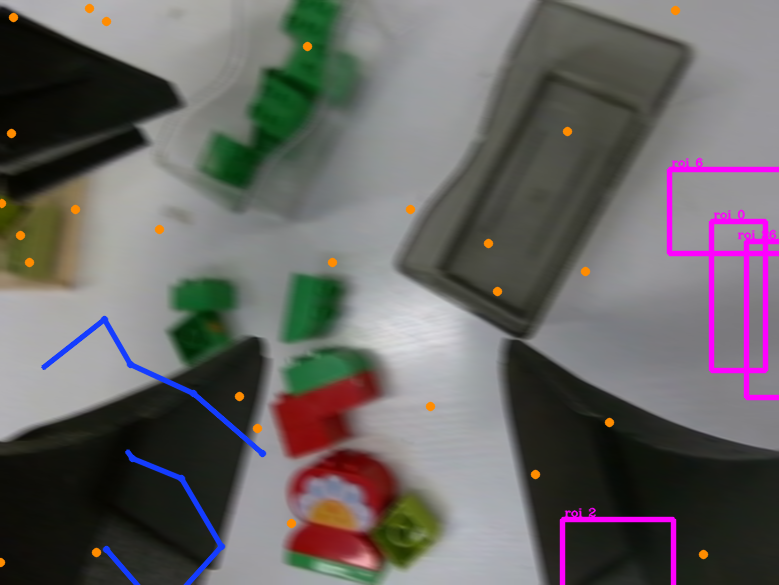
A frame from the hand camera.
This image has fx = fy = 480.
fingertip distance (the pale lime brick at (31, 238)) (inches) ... 14.9
